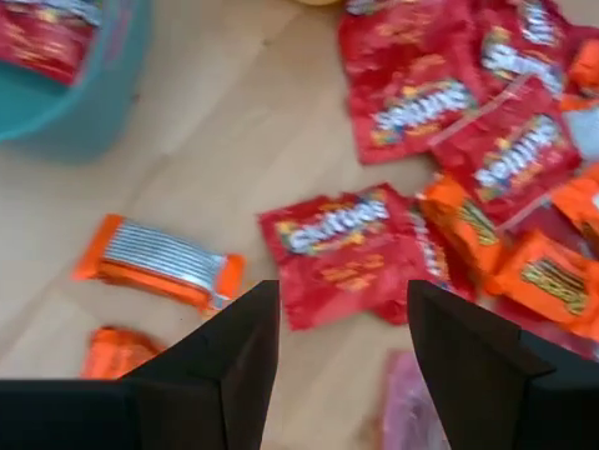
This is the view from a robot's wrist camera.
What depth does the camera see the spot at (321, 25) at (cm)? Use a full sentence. The distance from the camera to the spot at (321, 25) is 25.5 centimetres.
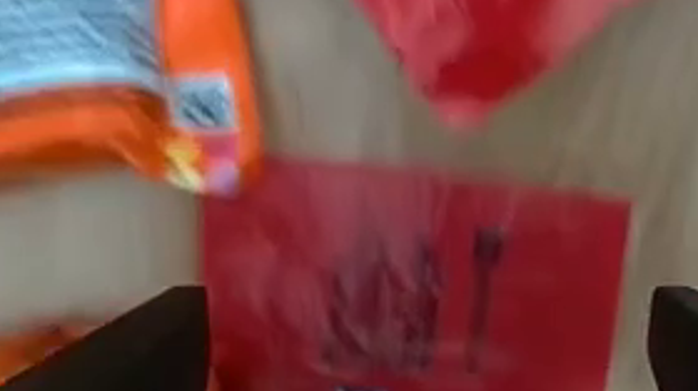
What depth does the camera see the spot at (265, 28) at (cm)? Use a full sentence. The distance from the camera to the spot at (265, 28) is 11.8 centimetres.
